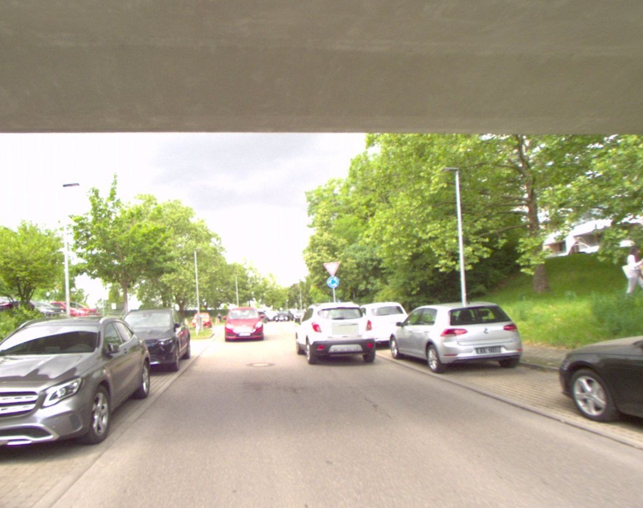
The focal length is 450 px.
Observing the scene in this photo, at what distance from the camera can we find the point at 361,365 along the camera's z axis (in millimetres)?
12339

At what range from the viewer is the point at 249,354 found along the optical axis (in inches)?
615

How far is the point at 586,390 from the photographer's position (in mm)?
5951

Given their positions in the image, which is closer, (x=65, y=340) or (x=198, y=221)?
(x=65, y=340)

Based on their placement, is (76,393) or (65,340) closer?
(76,393)

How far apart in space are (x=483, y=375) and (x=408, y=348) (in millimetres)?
1864

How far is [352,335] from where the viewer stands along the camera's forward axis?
446 inches

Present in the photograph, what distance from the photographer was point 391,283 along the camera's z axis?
105 ft

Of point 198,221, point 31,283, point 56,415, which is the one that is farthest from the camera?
point 198,221

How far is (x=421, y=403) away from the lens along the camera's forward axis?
25.4 feet

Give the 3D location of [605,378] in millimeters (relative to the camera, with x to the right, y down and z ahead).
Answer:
(3189, 1474, 5738)

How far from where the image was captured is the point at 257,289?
60082 mm

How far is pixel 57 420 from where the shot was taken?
4152 millimetres

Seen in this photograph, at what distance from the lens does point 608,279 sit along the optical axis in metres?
25.4

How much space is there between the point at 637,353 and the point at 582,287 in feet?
69.5

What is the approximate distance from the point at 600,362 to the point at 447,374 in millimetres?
4769

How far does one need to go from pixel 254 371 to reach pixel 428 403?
5.10 meters

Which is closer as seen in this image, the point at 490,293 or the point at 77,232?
the point at 77,232

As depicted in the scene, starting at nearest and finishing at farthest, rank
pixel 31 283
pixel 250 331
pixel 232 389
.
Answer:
pixel 232 389
pixel 31 283
pixel 250 331

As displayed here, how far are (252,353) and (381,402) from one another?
895 centimetres

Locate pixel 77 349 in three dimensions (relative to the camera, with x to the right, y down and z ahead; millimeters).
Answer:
(-4192, 1598, 7047)

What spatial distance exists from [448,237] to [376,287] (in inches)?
512

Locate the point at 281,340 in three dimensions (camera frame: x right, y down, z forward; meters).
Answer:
(-2.00, 4.10, 21.12)
